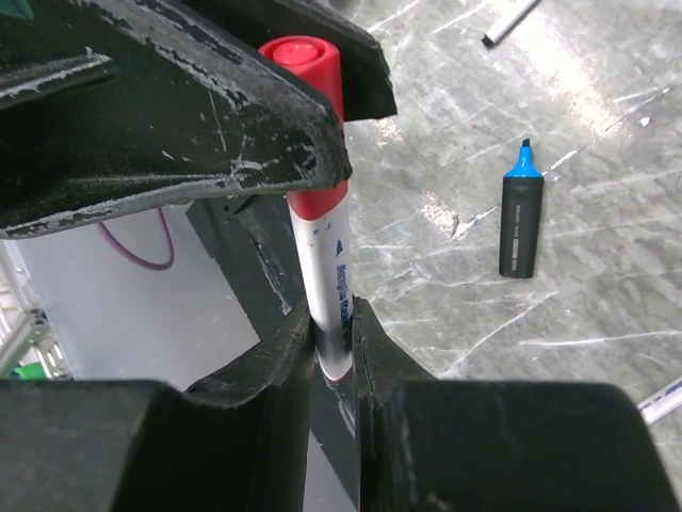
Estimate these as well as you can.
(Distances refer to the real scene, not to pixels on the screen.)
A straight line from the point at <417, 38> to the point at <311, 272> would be 29.2 cm long.
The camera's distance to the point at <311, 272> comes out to 11.5 cm.
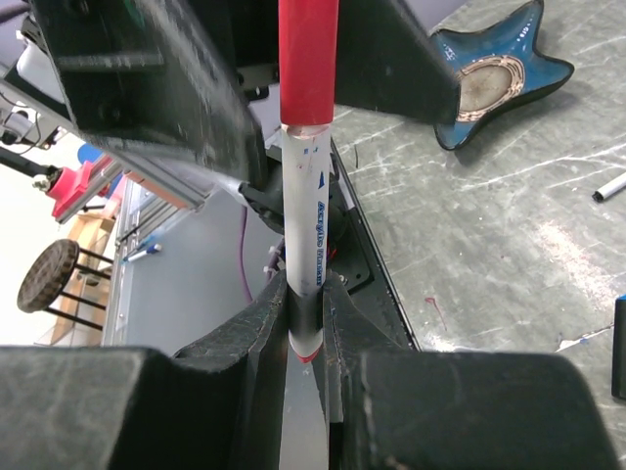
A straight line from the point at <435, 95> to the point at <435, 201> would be 36.0 cm long.
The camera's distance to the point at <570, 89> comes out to 42.0 cm.
